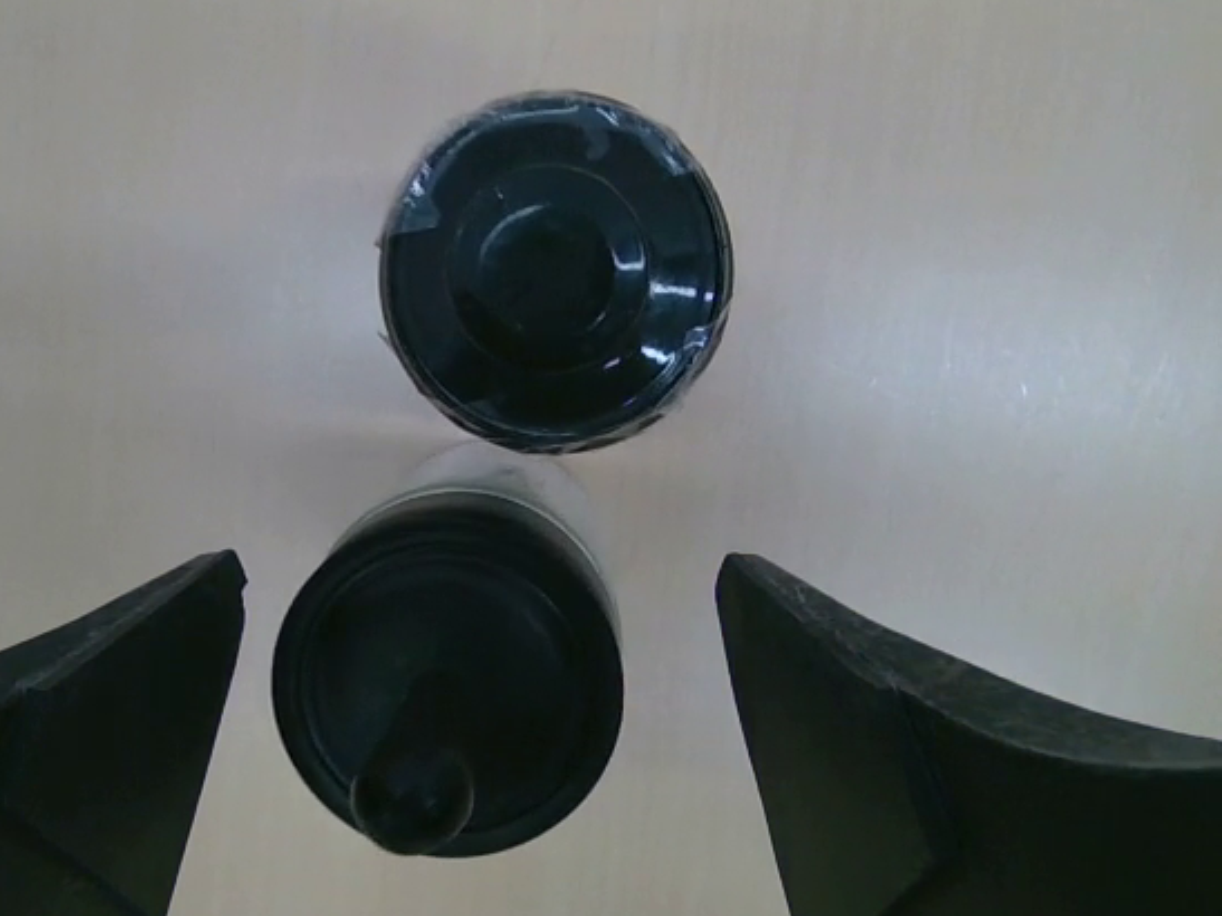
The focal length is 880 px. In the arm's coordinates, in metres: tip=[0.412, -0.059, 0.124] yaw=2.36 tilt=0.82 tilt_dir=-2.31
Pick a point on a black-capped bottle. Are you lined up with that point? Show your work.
Black-capped bottle: at (452, 684)
Where the gripper would land, going straight down: (479, 570)
Offset right in the picture ~ -0.003 m
Offset up in the picture ~ -0.016 m
Picture right, in the arm's axes = (cos(yaw), sin(yaw)) = (cos(2.36), sin(2.36)) = (-0.710, 0.704)
Picture up, in the arm's axes = (-sin(yaw), cos(yaw)) = (-0.704, -0.710)
Move = offset right * picture right + offset up * picture up = -0.003 * (-0.710, 0.704) + (-0.016) * (-0.704, -0.710) = (0.013, 0.009) m
New position = tip + move = (0.412, -0.059) + (0.013, 0.009) = (0.425, -0.050) m
Distance to move = sqrt(0.013**2 + 0.009**2) = 0.016 m
Lined up (within 0.02 m)? 0.016 < 0.02, so yes
